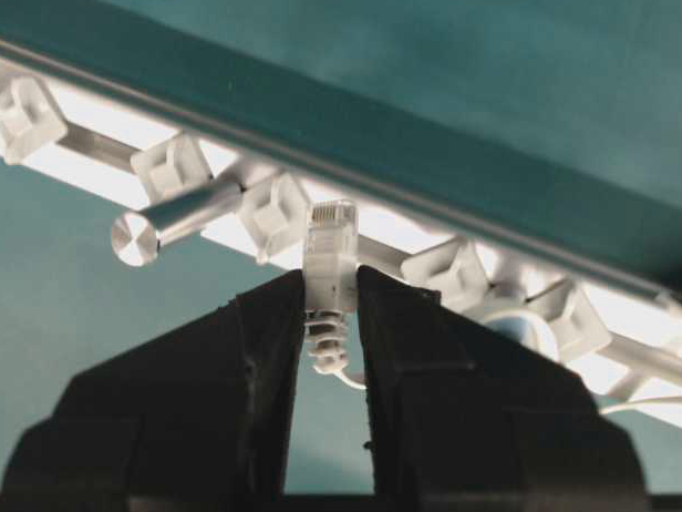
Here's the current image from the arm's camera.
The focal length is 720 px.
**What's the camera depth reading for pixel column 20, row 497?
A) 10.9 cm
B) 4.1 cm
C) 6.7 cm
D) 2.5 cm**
C) 6.7 cm

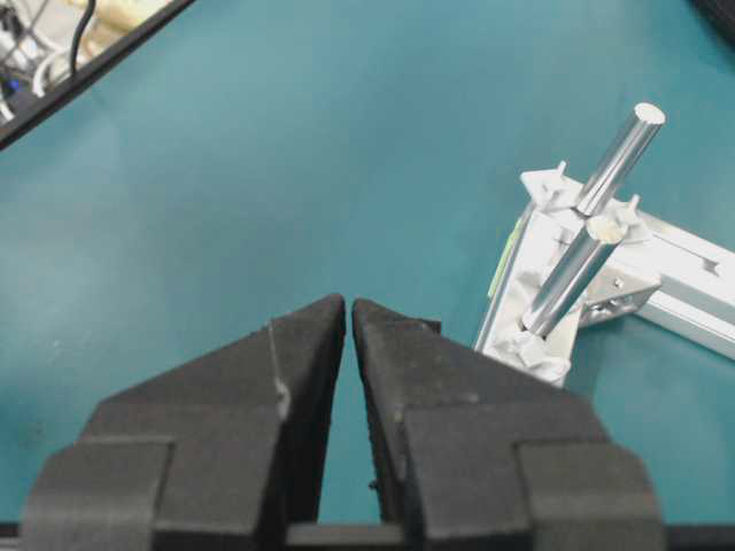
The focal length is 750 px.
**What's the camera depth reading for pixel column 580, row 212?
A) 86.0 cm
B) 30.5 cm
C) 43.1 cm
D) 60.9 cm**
B) 30.5 cm

